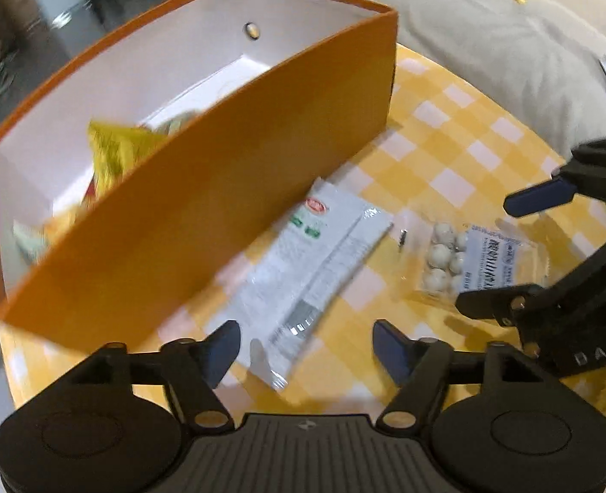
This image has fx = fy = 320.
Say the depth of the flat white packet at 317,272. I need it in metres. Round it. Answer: ~0.20m
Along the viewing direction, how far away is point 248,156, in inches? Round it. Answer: ~6in
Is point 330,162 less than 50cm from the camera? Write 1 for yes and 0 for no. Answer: 1
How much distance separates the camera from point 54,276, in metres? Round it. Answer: ~0.11m
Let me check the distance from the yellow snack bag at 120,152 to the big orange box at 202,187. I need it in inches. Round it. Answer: ~3in
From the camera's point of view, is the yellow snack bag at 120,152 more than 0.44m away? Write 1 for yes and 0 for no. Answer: 0
